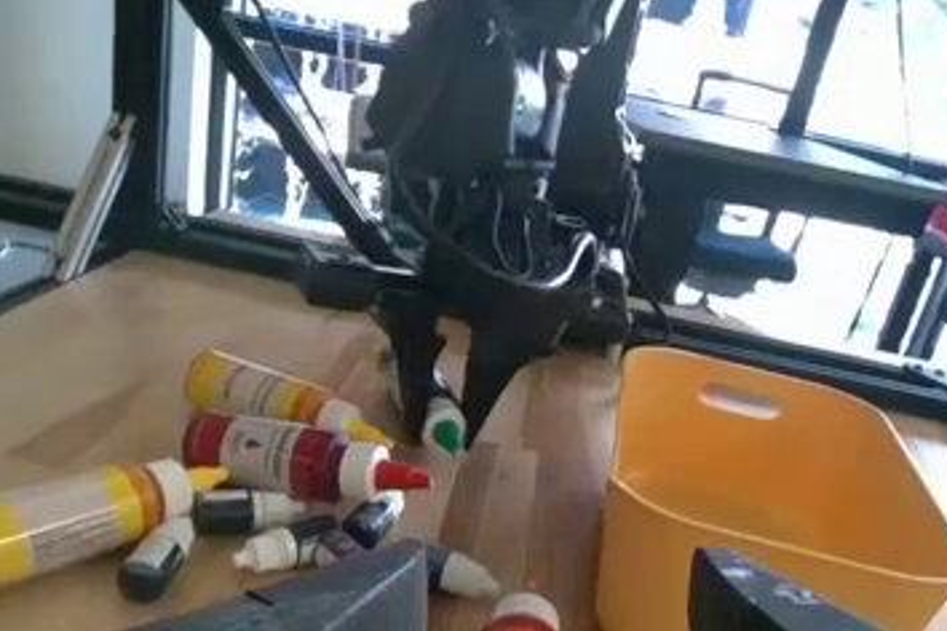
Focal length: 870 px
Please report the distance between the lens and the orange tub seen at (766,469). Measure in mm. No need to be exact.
497 mm
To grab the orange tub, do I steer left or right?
Right
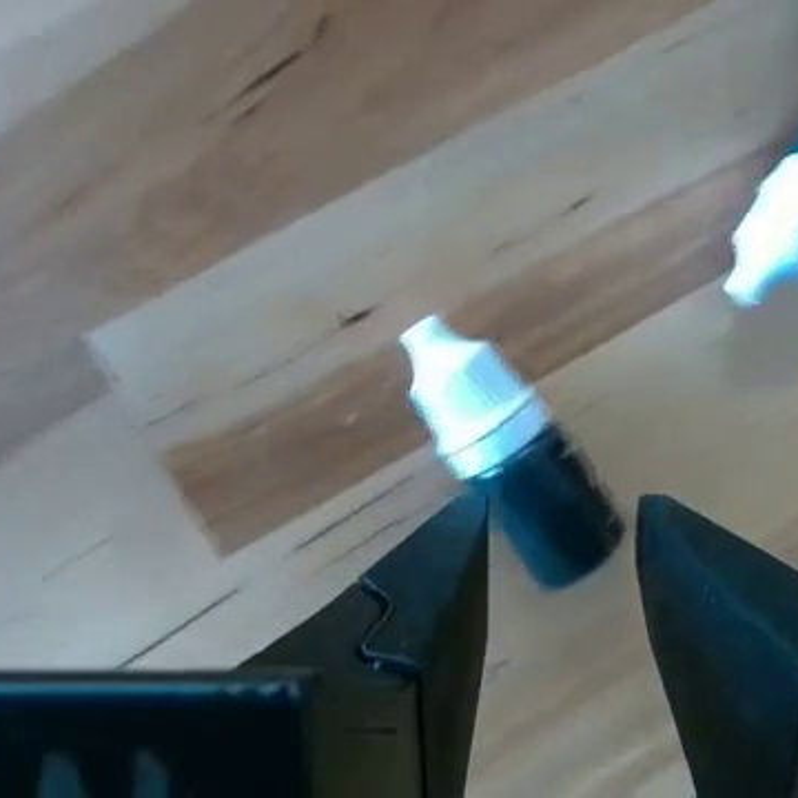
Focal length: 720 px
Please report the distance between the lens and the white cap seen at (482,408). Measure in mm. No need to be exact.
115 mm
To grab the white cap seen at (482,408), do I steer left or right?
Left
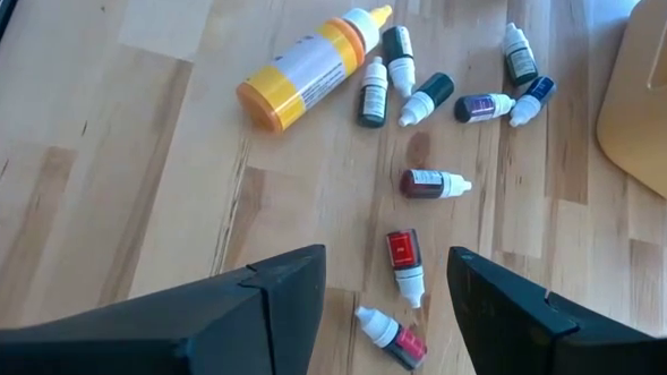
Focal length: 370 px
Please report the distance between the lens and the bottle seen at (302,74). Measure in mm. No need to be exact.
208 mm
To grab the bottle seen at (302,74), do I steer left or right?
Left
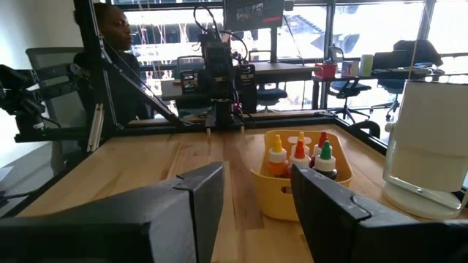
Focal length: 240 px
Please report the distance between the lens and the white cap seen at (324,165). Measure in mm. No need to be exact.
326 mm
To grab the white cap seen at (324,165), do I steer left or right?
Right
